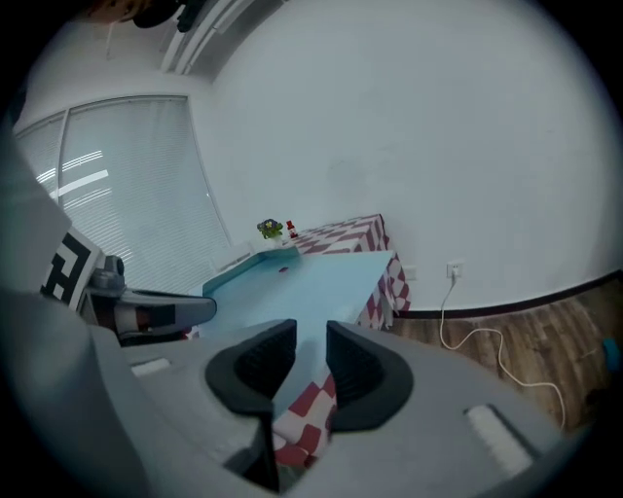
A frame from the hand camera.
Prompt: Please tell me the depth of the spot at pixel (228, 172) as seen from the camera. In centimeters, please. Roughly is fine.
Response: 109 cm

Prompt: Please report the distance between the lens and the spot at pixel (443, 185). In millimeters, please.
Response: 493 mm

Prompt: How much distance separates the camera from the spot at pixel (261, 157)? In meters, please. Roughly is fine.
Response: 0.90 m

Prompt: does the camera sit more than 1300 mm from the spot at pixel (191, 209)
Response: no

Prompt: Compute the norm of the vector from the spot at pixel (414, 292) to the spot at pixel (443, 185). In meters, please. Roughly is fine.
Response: 0.61 m

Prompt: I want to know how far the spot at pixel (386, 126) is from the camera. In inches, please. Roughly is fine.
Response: 20 in

